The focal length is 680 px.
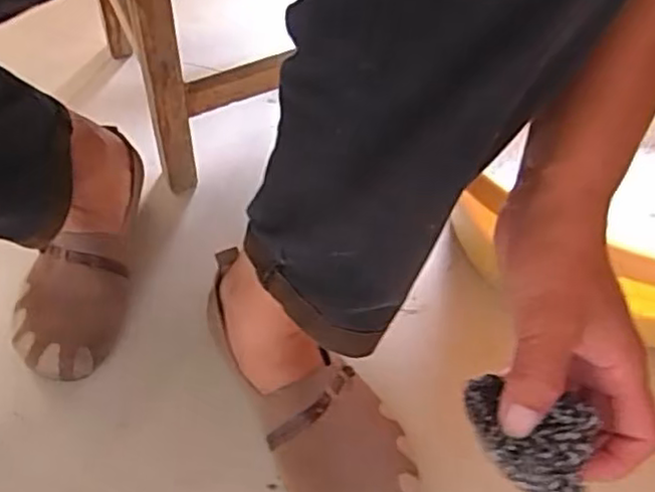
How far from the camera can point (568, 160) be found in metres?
0.348

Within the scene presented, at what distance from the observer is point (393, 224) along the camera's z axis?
349 millimetres

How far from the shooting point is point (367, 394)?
52.5 cm

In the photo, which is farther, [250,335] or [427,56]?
[250,335]

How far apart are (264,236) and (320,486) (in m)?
0.184

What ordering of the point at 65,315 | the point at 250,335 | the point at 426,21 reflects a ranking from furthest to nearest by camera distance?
1. the point at 65,315
2. the point at 250,335
3. the point at 426,21

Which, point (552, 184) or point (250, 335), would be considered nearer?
point (552, 184)

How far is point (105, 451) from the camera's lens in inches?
20.85

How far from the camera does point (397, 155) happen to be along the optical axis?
326 mm

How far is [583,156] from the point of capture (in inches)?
13.64

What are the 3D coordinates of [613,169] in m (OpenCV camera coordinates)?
(0.139, -0.037, 0.352)

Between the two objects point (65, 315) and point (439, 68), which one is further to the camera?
point (65, 315)

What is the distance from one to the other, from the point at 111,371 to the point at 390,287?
0.313m

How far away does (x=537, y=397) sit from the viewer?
0.316 m

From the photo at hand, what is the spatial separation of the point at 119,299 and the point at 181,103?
19.5 centimetres

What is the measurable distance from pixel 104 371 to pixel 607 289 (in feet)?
1.363

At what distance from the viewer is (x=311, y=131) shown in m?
0.356

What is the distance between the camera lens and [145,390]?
564 millimetres

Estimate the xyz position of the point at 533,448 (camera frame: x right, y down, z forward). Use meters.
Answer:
(0.094, 0.093, 0.319)

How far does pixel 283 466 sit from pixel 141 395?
0.151m

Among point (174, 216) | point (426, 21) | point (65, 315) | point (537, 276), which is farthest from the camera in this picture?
point (174, 216)

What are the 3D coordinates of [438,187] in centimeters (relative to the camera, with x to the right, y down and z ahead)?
(5.2, -2.8, 33.4)

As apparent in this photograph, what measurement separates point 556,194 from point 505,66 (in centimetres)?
8.2
